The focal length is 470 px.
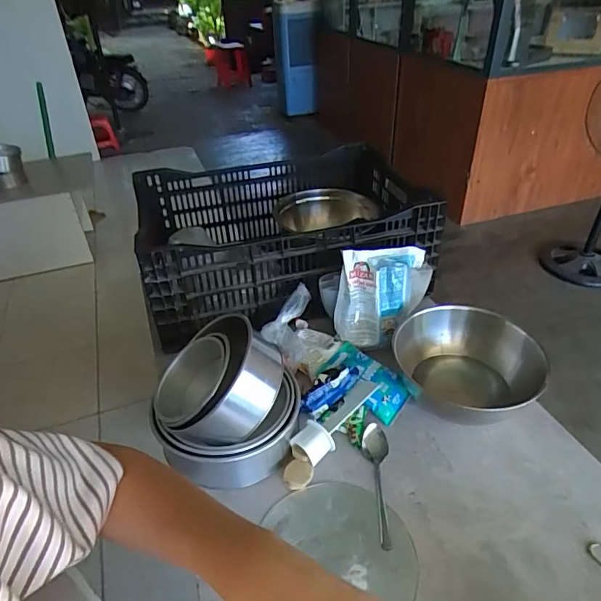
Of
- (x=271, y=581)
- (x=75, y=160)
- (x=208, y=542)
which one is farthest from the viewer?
(x=75, y=160)

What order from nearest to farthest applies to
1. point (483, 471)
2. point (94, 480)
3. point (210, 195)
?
point (94, 480) < point (483, 471) < point (210, 195)

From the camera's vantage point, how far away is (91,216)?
2.612 metres

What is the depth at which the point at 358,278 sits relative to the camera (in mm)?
847

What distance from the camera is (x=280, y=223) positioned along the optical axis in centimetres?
107.5

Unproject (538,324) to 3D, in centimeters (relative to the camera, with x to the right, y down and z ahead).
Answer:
(103.6, 10.2, 203.4)

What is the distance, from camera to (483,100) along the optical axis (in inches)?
99.63

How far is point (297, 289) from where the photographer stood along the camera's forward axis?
0.909 metres

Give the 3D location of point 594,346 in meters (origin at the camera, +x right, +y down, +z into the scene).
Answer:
(1.219, 0.191, 1.945)

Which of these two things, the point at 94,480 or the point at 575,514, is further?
the point at 575,514

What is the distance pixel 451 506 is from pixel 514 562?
0.316ft

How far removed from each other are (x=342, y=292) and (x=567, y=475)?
1.476 feet

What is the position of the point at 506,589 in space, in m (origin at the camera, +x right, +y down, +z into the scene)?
(0.250, 0.351, 0.570)

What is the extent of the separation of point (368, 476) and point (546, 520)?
0.244 meters

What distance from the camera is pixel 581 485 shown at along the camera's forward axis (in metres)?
0.675

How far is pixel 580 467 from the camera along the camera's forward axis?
27.42 inches

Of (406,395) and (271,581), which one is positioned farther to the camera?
(406,395)

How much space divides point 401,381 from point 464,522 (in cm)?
24.5

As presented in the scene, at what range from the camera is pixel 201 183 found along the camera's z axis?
3.657 feet

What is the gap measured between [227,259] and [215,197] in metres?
0.353

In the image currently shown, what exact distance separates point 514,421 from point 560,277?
1.850 meters

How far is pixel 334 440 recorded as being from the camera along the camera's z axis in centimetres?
71.8

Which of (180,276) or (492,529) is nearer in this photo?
(492,529)
